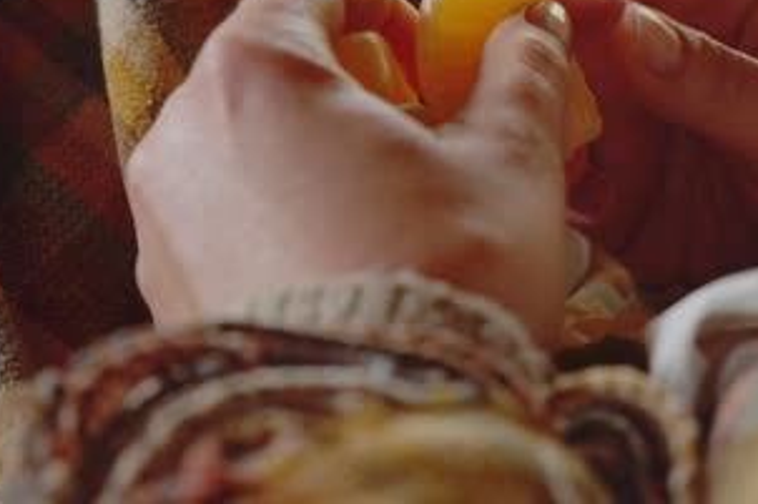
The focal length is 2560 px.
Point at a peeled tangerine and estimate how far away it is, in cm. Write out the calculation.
Position in the image: (465, 41)
Edge pixels: (337, 43), (578, 66)
Apparent size = sqrt((578 - 337)^2 + (66 - 43)^2) = 242 px
Actual size: about 5.3 cm
Distance from the camera = focal length * actual size / apparent size = 2560 * 5.3 / 242 = 56.1 cm
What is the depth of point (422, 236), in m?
0.479
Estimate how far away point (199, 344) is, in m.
0.438
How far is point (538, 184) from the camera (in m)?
0.507
